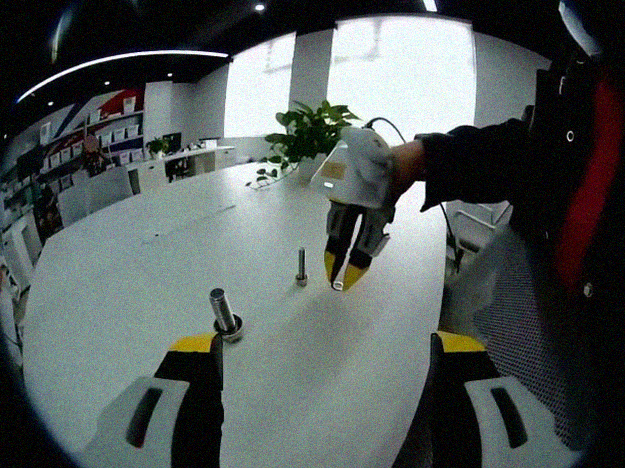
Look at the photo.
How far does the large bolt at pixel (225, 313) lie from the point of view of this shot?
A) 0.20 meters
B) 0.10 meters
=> A)
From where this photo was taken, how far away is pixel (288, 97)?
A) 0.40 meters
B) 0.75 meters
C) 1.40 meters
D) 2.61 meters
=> D)
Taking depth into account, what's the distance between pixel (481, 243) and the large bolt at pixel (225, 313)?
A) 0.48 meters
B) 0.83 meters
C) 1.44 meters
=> C)
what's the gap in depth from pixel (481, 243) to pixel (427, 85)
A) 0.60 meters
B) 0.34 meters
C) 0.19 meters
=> A)
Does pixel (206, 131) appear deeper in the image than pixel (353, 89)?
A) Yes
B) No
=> A)
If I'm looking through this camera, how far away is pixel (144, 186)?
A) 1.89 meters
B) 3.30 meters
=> A)
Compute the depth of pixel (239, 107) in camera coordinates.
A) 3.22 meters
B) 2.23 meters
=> A)
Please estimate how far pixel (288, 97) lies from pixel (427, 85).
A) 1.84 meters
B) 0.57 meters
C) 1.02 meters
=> A)
